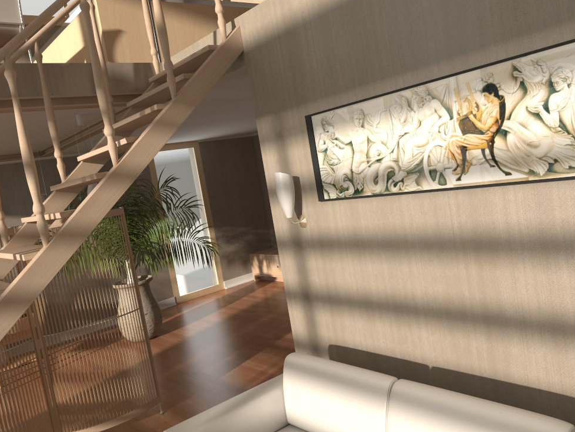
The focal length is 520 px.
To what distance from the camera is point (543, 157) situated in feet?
6.55

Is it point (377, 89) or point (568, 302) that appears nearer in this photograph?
point (568, 302)

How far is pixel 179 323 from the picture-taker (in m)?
6.75

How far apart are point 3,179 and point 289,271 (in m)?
4.80

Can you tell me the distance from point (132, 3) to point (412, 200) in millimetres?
3819

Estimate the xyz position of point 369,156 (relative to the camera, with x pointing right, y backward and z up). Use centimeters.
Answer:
(41, -265, 30)

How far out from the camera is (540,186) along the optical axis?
204cm

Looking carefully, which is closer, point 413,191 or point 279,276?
point 413,191

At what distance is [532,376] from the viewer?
2.21 metres

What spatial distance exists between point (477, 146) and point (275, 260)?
19.9 ft

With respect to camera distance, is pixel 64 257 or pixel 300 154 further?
pixel 300 154

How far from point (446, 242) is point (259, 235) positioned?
260 inches

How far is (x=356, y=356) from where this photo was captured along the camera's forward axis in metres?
3.01

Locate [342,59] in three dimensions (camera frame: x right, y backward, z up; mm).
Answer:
(280, -2684, 798)

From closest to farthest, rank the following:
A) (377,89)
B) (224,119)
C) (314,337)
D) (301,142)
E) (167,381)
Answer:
1. (377,89)
2. (301,142)
3. (314,337)
4. (167,381)
5. (224,119)

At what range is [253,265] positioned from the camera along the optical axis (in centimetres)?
859

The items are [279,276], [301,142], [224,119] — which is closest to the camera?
[301,142]

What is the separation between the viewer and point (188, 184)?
26.6 feet

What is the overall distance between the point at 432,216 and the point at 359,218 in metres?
0.46

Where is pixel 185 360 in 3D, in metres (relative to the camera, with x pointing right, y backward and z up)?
(-1.03, -5.28, -1.45)

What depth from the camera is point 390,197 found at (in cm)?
261

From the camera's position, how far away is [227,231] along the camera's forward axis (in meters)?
8.51

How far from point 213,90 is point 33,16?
419 centimetres
